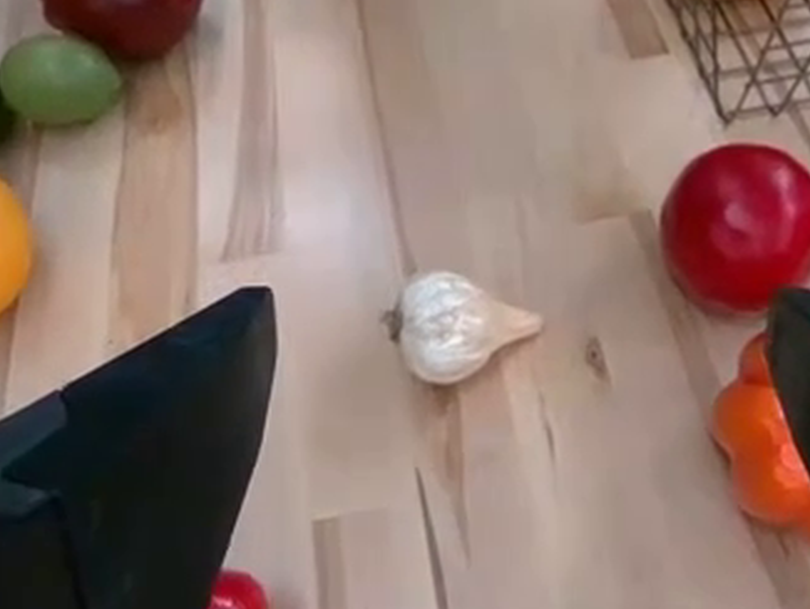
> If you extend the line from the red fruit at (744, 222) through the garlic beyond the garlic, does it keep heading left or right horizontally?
left
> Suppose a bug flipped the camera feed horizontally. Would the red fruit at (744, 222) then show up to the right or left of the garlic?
left
